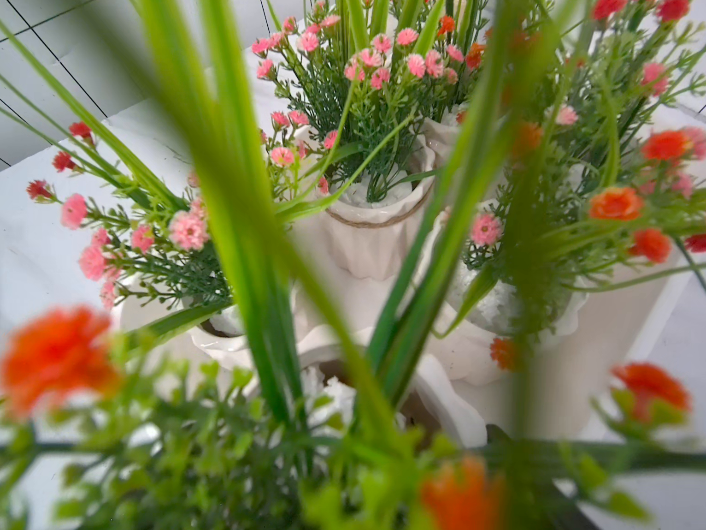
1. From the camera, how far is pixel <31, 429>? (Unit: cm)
I'd estimate 4.4 centimetres.
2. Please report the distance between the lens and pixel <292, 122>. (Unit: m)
Maybe 0.152 metres.
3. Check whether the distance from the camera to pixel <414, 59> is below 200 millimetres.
yep
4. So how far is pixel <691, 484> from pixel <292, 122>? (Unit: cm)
Roughly 29.0 centimetres in a straight line.
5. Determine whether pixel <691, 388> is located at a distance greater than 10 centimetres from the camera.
yep
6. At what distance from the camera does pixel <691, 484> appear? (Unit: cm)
About 18.6 centimetres from the camera.
